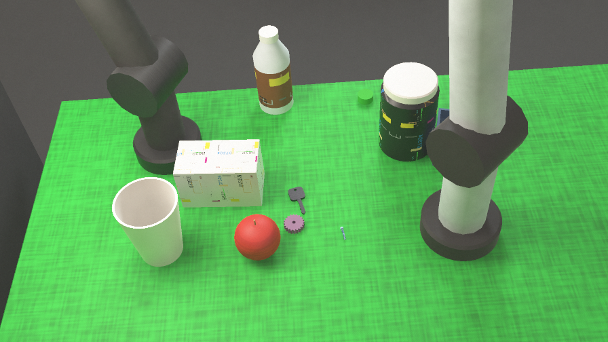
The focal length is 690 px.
Depth to the cup @ column 150, row 210, please. (Unit: mm) No need to be exact.

983 mm

If I'm looking through this camera, how far away is the jar @ column 407, row 110 (mm)? No need to be exact.

995 mm

how far is the jar @ column 407, row 110 from the cup @ column 150, row 210 in real life
(Unit: mm) No need to be exact.

393 mm

For this image, determine the depth of the cap @ column 365, row 96. (Unit: mm) No need to be exact.

1167 mm

What's the camera's distance to the gear @ column 294, row 224 (mm)? No need to be exact.

1006 mm

How far away does the spot at column 271, row 224 sit from the point where this was shot (mm)? No need to be exact.

952 mm

